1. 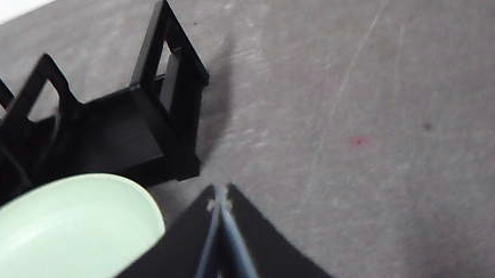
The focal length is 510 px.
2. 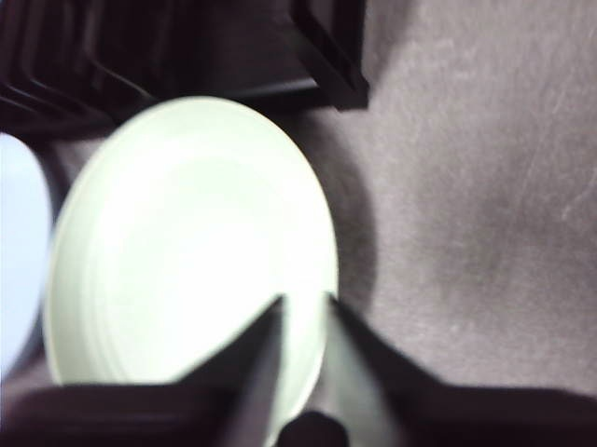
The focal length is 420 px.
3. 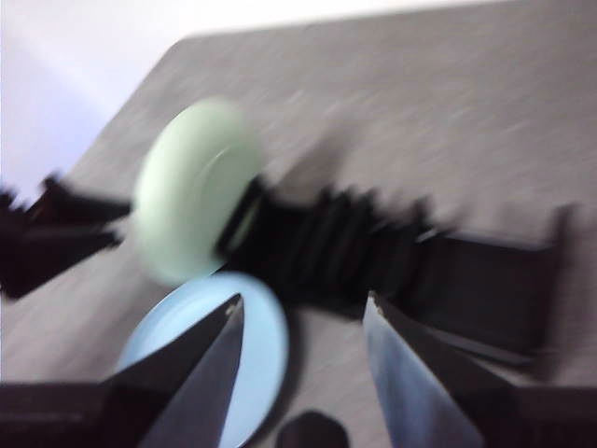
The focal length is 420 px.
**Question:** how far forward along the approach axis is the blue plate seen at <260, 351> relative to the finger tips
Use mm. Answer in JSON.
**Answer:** {"answer_mm": 247}

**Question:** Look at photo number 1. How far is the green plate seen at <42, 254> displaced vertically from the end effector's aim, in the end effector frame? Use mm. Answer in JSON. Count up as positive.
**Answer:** {"up_mm": -124}

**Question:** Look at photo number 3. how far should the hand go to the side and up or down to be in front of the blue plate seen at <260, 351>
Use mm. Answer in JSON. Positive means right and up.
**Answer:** {"right_mm": -46, "up_mm": -204}

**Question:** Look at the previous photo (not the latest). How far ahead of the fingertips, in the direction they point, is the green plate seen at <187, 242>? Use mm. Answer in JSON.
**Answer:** {"answer_mm": 116}

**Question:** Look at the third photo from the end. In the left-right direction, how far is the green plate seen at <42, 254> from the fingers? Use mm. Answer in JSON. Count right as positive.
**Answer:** {"right_mm": -106}

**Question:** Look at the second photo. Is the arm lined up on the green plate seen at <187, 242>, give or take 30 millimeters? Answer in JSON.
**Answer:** {"answer": false}

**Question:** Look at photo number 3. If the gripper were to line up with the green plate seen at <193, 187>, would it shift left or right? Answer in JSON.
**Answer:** {"answer": "left"}

